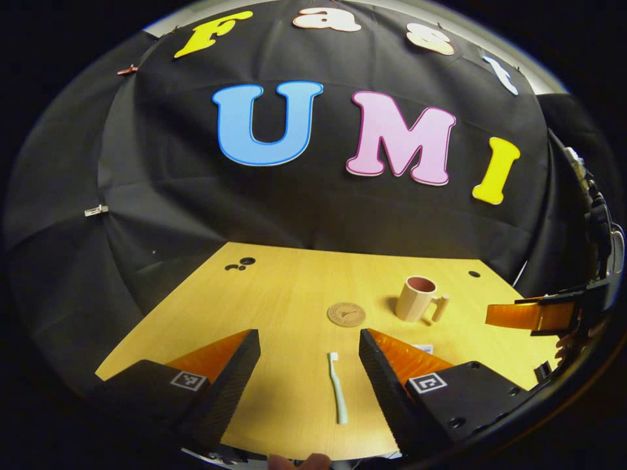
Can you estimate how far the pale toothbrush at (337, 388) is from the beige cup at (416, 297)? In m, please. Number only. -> 0.270
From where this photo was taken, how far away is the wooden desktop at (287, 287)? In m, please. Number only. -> 0.562
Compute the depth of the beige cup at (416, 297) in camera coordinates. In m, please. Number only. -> 0.402
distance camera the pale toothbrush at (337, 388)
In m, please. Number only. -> 0.257
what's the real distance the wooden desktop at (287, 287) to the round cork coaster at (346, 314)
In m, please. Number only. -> 0.187
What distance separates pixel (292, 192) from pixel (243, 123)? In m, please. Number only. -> 0.295
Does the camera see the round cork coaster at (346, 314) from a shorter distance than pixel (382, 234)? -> Yes
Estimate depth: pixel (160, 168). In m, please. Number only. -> 0.547
